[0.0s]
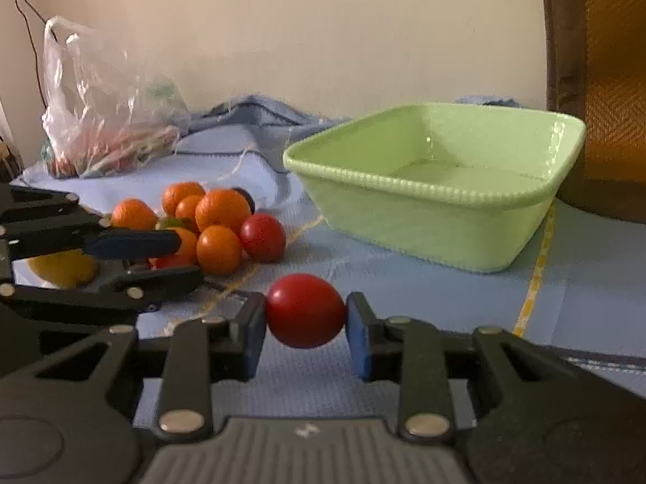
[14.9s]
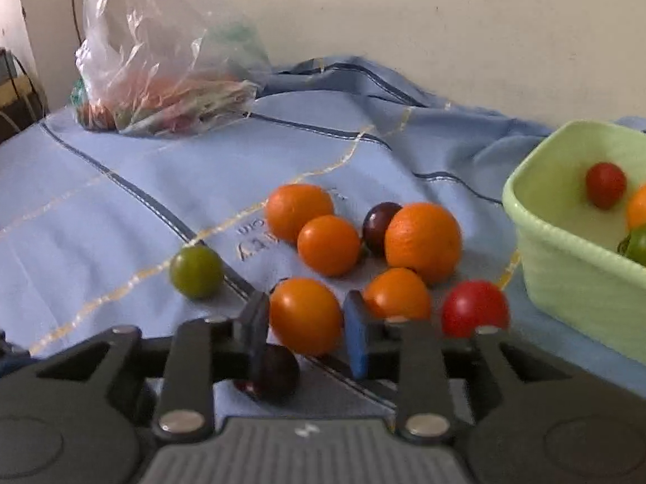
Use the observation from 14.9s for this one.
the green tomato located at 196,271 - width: 2.8 centimetres
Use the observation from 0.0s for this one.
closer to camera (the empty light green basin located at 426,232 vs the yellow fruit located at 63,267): The empty light green basin
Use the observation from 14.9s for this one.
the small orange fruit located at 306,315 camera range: 15.1 centimetres
